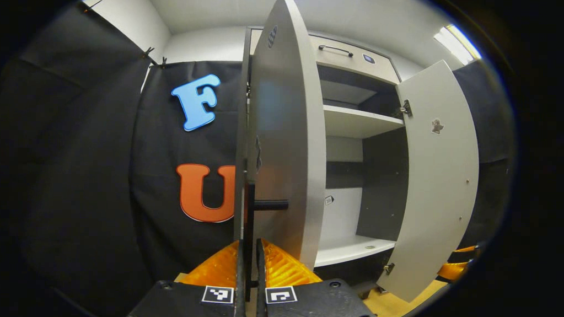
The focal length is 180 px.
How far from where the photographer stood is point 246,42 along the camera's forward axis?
36.9 cm

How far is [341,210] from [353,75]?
1.828 ft

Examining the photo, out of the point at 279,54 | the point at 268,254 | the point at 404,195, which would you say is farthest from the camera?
the point at 404,195

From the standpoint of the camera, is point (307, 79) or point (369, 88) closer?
point (307, 79)

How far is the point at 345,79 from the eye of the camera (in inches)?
18.90

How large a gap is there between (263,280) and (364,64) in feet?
1.973

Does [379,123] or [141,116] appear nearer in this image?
[379,123]

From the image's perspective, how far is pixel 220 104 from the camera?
0.795 metres

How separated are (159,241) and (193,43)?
5.118ft

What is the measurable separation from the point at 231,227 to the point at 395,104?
855 millimetres

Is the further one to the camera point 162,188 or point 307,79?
point 162,188

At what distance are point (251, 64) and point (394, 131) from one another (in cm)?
49.9

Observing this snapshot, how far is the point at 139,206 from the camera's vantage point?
0.592m

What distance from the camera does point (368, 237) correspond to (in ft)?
1.949

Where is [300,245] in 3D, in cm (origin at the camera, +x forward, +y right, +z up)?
(11.9, 1.6, -7.4)

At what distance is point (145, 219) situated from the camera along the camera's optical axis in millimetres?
600

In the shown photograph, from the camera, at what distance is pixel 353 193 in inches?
26.59

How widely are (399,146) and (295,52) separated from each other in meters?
0.516

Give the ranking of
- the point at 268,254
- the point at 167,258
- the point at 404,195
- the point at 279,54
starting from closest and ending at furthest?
the point at 268,254 < the point at 279,54 < the point at 404,195 < the point at 167,258

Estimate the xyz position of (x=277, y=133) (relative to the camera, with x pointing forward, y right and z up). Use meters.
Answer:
(0.185, -0.005, 0.030)

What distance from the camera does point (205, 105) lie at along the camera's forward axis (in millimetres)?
781

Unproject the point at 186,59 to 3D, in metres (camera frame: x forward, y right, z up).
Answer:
(0.947, -0.649, 0.826)

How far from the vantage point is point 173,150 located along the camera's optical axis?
705mm
